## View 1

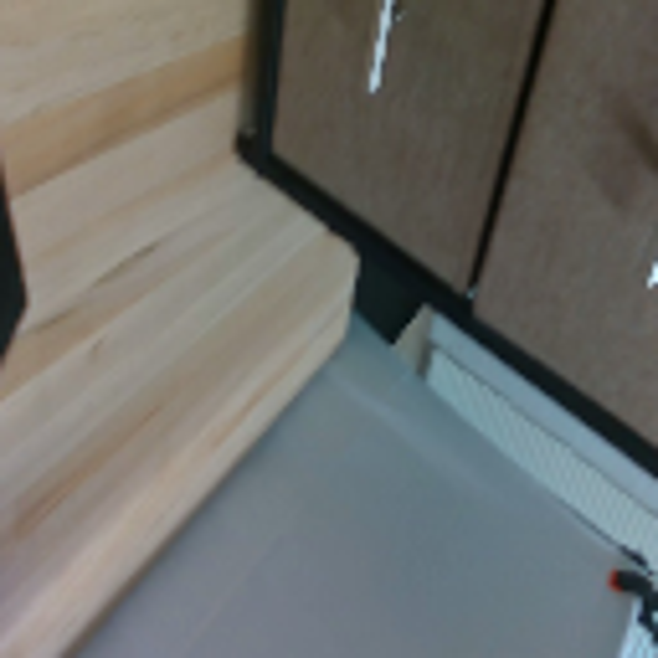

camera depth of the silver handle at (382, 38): 18.6 in
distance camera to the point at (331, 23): 19.6 in
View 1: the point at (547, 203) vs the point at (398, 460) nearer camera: the point at (547, 203)
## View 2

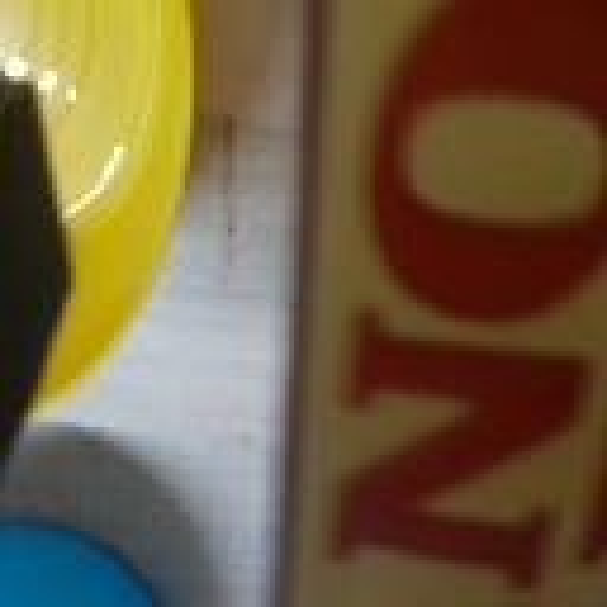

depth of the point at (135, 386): 6.3 in
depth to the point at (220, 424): 6.4 in
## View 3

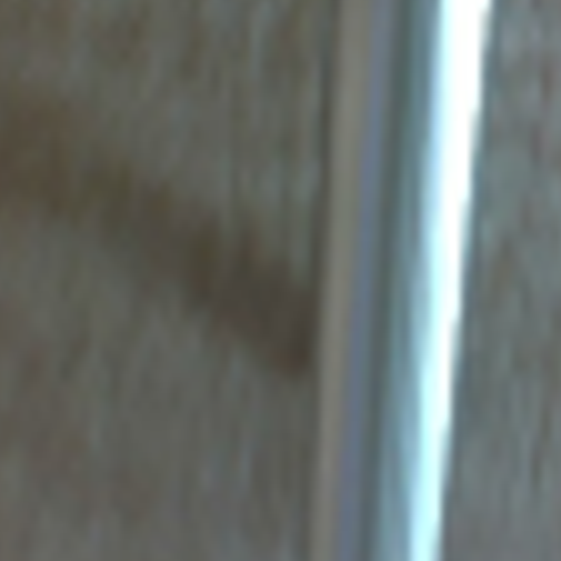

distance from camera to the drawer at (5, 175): 5.3 in
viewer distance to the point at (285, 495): 5.9 in
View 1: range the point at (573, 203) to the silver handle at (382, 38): 6.5 in
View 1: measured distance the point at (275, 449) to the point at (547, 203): 20.3 in
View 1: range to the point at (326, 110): 20.5 in
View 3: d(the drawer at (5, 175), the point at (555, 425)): 2.5 in
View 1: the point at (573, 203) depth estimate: 16.8 in
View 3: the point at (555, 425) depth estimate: 5.3 in
